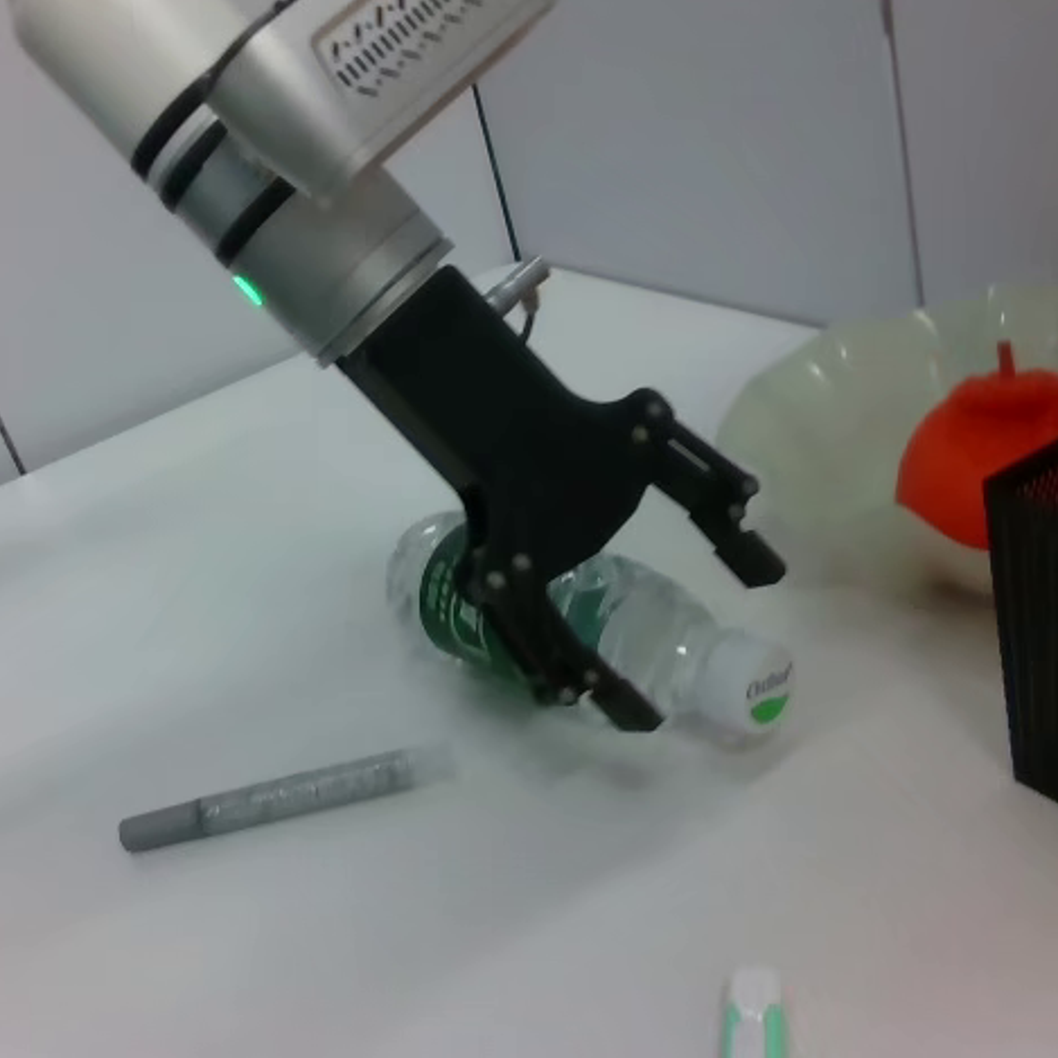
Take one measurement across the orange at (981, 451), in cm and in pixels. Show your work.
True size ≈ 7.3 cm
Endpoints: (926, 519), (1050, 370)
Size in the image = √((1050 - 926)² + (519 - 370)²) = 194 px
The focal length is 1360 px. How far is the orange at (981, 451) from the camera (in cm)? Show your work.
Depth = focal length · true size / size in the image = 1360 · 7.3 / 194 = 51.2 cm
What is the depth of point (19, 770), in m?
0.596
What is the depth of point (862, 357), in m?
0.628
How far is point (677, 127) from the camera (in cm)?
80.9
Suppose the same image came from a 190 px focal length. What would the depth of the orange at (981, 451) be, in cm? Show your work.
Depth = focal length · true size / size in the image = 190 · 7.3 / 194 = 7.1 cm
